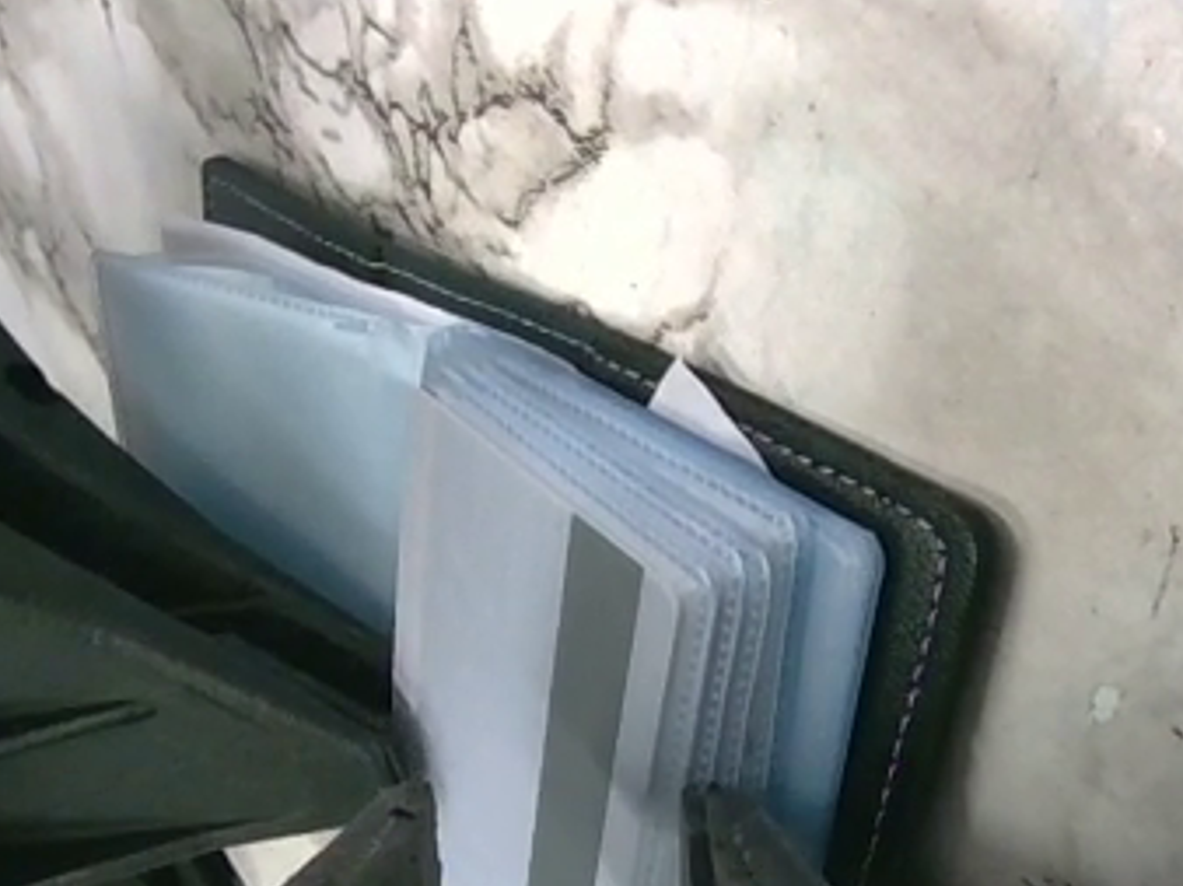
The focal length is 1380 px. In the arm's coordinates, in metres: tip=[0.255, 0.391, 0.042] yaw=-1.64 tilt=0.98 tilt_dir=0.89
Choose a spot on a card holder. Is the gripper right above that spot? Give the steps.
Card holder: at (946, 555)
Going straight down, the gripper lands at: (624, 794)
Error right in the picture ≈ 0.030 m
Error up in the picture ≈ 0.032 m
Picture right, in the arm's axes = (cos(yaw), sin(yaw)) = (cos(-1.64), sin(-1.64)) = (-0.069, -0.998)
Picture up, in the arm's axes = (-sin(yaw), cos(yaw)) = (0.998, -0.069)
Move = error right × picture right + error up × picture up = 0.030 × (-0.069, -0.998) + 0.032 × (0.998, -0.069) = (0.030, -0.032) m
Goal = tip + move = (0.255, 0.391) + (0.030, -0.032) = (0.285, 0.359) m
Distance to move = √(0.030² + (-0.032)²) = 0.044 m
Lined up (within 0.02 m)? 0.044 ≥ 0.02, so no
